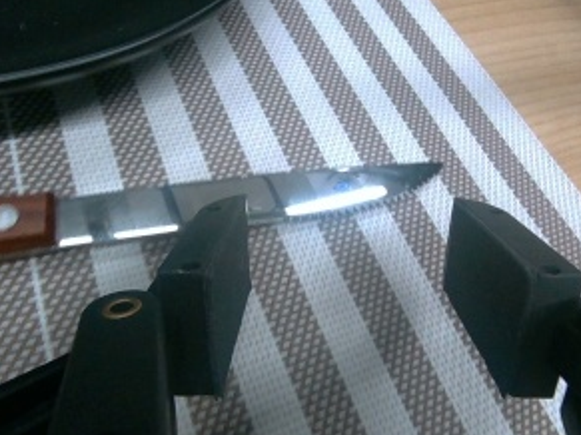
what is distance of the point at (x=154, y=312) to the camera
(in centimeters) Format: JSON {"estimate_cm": 6.5}
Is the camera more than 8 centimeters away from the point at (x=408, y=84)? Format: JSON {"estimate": true}
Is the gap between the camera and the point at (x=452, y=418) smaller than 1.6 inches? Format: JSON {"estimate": false}
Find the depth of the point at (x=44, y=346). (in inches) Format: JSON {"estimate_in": 3.7}
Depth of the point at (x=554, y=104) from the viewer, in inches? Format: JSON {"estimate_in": 6.5}
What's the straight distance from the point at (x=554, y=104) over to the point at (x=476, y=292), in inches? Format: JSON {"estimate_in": 4.7}
